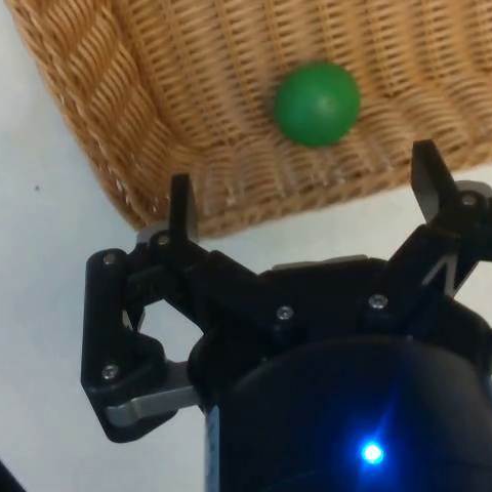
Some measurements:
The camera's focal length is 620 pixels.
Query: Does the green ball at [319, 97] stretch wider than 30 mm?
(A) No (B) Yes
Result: (B)
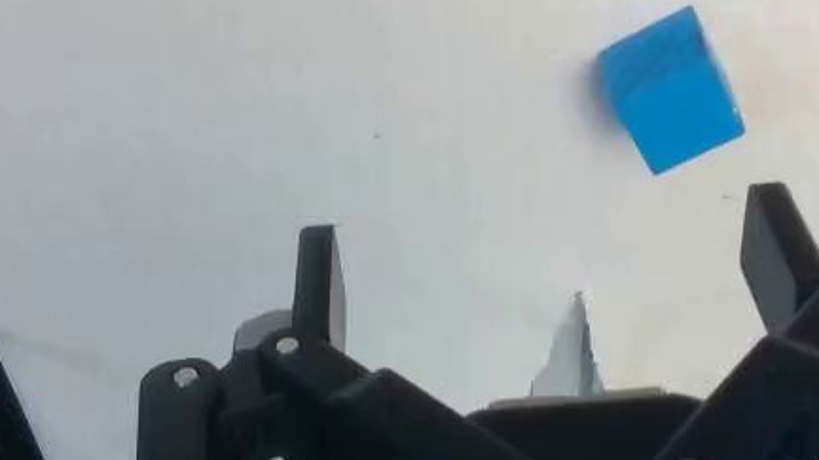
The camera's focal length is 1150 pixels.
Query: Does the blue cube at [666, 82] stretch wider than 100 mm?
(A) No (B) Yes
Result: (A)
